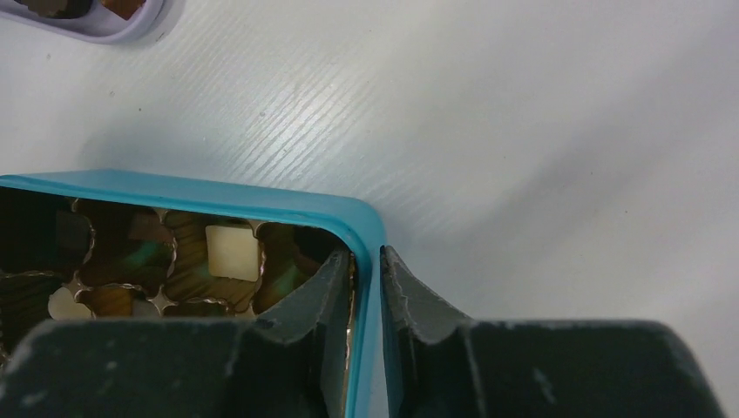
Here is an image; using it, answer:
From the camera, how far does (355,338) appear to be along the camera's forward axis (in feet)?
0.462

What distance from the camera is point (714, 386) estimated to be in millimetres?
179

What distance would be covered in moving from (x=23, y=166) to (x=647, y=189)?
337mm

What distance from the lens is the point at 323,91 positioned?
0.616 ft

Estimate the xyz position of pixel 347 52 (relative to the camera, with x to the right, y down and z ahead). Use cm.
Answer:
(-1.0, -7.7, 18.3)

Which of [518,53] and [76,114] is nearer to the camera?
[518,53]

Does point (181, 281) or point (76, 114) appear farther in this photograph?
point (76, 114)

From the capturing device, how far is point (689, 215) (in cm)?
17.0

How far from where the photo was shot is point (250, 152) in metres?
0.199

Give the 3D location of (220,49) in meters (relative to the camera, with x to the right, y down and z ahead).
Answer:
(-0.076, -0.083, 0.193)

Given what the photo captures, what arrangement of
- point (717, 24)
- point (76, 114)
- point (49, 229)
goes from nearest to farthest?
point (717, 24), point (49, 229), point (76, 114)

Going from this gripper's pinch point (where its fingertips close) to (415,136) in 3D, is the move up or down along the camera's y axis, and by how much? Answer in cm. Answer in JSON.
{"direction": "up", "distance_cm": 5.3}

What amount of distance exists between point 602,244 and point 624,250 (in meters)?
0.010

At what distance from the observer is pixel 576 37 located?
16.6 cm

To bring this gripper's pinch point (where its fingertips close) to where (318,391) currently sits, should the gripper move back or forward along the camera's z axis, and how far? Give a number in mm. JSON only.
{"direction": "back", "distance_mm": 84}

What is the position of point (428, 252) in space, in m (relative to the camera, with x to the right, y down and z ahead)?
(0.031, 0.022, 0.192)

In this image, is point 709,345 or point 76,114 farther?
point 76,114

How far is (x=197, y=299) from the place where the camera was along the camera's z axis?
0.186m

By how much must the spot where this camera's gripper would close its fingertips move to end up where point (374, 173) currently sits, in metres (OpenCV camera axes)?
(0.005, -0.035, 0.040)

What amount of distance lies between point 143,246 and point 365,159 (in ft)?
0.418

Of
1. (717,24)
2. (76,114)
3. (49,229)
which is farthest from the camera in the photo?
(76,114)

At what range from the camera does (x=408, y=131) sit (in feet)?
0.604

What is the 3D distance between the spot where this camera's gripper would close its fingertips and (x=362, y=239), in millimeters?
11

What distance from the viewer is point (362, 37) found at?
0.593 feet

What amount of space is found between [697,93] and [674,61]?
17mm

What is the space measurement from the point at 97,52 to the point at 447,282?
0.225 meters

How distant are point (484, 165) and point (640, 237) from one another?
80 mm
